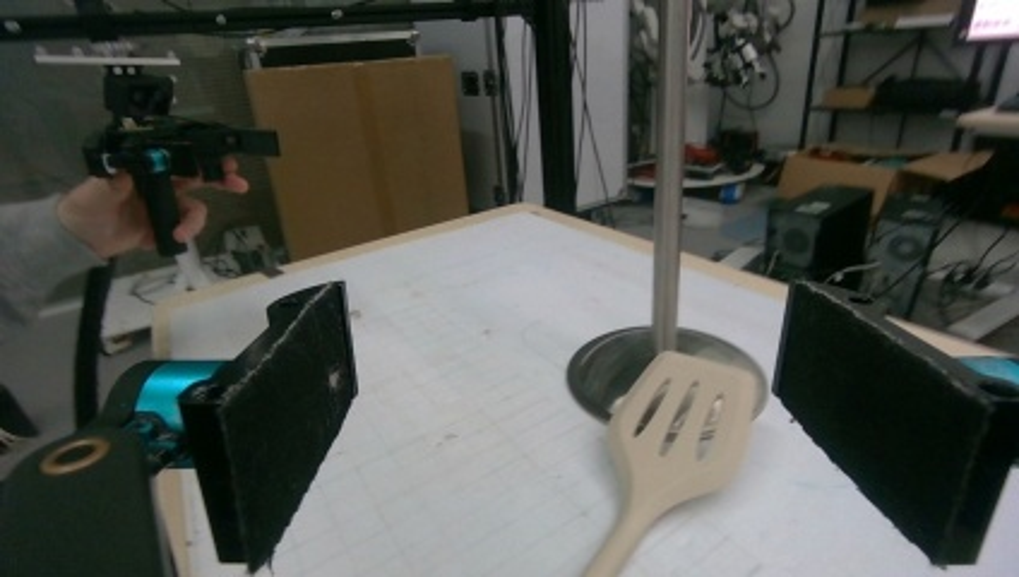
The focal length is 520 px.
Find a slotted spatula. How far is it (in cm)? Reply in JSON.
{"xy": [683, 414], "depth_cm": 32.5}
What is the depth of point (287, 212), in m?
1.912
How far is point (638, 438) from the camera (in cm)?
31.2
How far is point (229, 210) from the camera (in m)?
2.327
